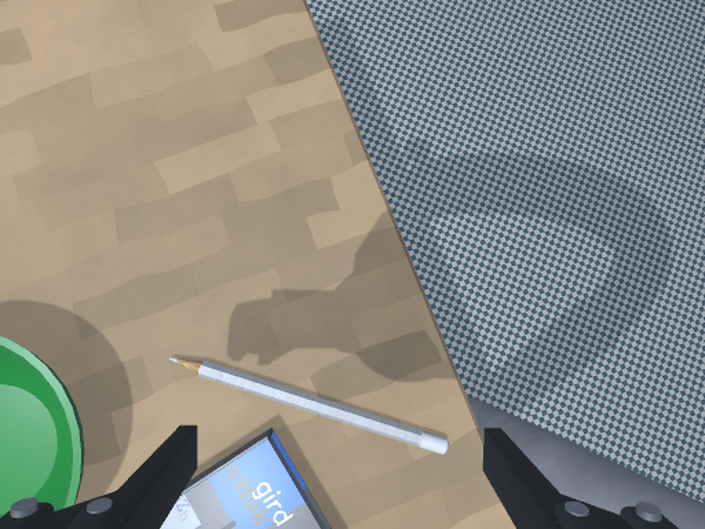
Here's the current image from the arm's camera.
(1) Tell me how far the end effector's fingertips are from the pencil at column 316, row 405. I need it in millimetres. Number only.
Solution: 71
(2) Tell me how far the end effector's fingertips are from the surface at column 282, row 477. I need it in millimetres. Number only.
Solution: 67
(3) Tell me how far the end effector's fingertips are from the surface at column 372, row 302. I need it in millimetres. Number only.
Solution: 93
(4) Tell me how far the end effector's fingertips are from the surface at column 434, row 469. I need it in millimetres. Number only.
Solution: 95
